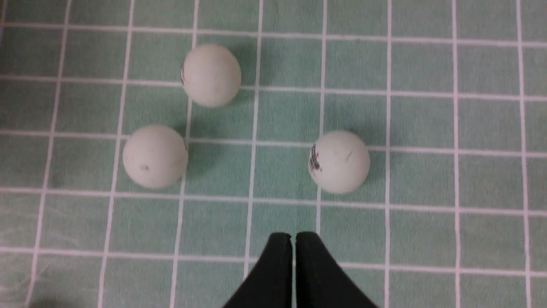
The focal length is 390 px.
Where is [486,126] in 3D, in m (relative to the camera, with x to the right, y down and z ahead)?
(0.145, -0.024, 0.277)

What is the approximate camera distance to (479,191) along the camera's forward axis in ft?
0.890

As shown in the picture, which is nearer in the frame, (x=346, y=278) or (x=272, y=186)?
(x=346, y=278)

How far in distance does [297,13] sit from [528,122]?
184mm

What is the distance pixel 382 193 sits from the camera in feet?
0.885

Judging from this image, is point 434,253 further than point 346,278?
Yes

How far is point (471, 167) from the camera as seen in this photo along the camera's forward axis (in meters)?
0.273

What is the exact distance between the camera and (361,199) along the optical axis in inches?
10.59

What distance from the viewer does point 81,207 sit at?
0.264m

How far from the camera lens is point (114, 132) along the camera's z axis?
271 mm

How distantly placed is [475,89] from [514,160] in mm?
57

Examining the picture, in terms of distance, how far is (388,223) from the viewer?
267mm

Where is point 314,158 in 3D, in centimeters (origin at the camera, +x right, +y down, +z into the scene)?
(2.2, -0.2, 25.2)

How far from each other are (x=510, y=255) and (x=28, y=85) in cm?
35.5

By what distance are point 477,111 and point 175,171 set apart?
21.3 cm

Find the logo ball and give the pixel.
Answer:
(340,162)

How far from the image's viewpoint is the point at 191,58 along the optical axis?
24.9 cm
